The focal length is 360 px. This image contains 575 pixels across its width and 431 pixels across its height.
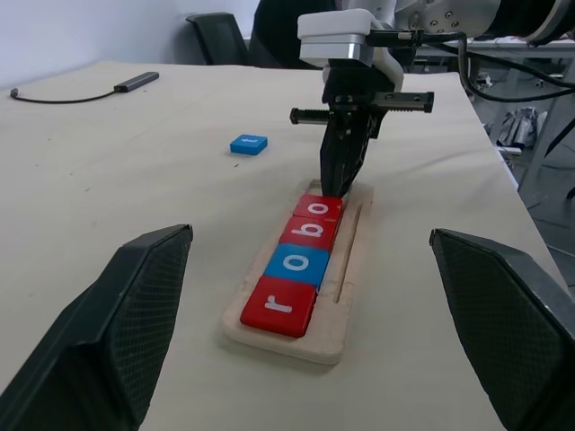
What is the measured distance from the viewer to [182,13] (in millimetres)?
980

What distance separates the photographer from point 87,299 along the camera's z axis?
63mm

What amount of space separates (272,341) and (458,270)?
0.109 m

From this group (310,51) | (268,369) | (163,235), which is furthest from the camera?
(310,51)

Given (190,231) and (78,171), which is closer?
(190,231)

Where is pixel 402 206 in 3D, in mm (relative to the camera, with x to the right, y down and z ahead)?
(89, -8, 278)

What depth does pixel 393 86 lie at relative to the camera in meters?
0.272

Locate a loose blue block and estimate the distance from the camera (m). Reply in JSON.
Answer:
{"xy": [247, 144], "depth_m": 0.374}

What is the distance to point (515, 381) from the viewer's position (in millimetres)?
67

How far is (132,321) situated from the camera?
65mm

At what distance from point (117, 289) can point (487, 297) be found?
0.075 metres

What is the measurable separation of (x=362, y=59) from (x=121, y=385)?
8.76 inches

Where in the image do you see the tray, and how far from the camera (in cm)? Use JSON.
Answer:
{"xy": [334, 302], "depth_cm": 19.3}

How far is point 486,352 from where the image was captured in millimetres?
76

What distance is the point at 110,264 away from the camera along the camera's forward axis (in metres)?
0.071

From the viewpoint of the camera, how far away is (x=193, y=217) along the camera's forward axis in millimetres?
273

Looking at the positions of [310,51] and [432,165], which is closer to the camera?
[310,51]

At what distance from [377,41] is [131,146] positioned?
0.297m

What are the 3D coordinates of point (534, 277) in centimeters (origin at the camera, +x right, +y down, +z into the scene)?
(4.7, 1.2, 6.7)
